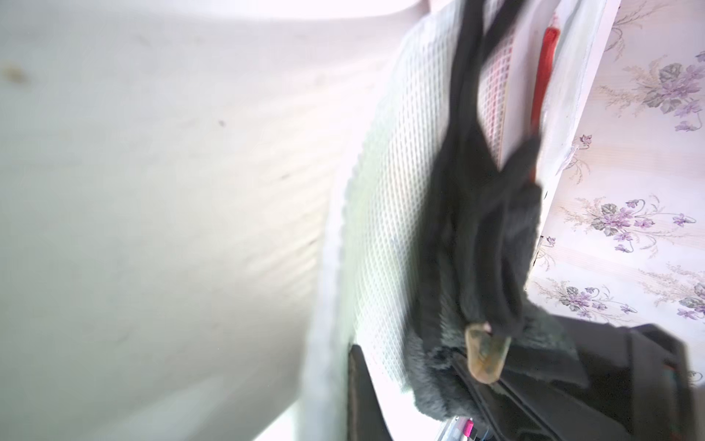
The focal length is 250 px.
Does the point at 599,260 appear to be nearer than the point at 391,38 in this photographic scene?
No

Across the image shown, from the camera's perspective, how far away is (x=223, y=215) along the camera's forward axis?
1.94 inches

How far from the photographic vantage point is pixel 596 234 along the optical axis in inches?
22.22

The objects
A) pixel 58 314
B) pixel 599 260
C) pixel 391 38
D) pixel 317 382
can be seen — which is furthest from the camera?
pixel 599 260

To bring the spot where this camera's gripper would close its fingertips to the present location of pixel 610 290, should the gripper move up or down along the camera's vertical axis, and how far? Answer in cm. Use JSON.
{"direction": "down", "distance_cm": 11.1}

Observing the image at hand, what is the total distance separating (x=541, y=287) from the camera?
69.9 cm

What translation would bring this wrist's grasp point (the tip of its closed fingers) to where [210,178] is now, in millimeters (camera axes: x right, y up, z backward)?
(-26, 57, 49)

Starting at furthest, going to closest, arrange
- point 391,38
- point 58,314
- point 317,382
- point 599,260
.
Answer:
point 599,260 > point 317,382 > point 391,38 > point 58,314

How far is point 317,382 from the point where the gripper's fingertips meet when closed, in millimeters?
14

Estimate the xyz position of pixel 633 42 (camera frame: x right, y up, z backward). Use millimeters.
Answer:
(495, 286, -428)

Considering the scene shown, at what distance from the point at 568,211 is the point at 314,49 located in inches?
29.54

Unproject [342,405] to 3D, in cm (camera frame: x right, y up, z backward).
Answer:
(-0.2, -4.7, -6.6)

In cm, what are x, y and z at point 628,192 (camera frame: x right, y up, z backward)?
(57.0, 4.9, -50.1)

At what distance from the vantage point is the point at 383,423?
0.060m

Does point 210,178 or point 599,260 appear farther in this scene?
point 599,260

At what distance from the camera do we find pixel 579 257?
1.983 ft

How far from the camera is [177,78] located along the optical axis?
0.040 metres

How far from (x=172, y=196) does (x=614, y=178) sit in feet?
2.446

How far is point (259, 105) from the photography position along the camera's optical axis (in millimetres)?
47

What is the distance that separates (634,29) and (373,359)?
676mm

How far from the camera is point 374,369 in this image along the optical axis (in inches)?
4.72

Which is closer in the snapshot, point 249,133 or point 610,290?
point 249,133

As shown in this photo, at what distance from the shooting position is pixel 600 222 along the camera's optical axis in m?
0.551

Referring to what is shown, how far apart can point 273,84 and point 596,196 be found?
74.2cm

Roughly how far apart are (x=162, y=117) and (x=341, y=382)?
0.075m

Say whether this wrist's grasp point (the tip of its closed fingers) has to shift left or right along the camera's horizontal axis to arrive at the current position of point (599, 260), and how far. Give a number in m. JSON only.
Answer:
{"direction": "right", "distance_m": 0.591}
